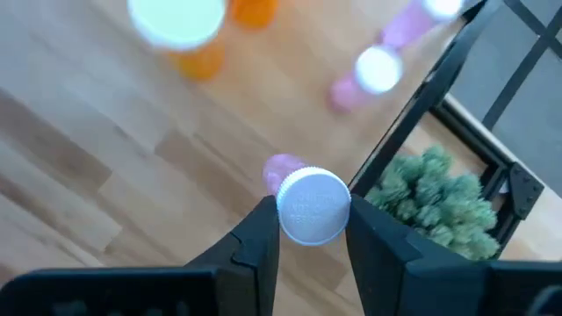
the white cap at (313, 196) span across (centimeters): 2.5
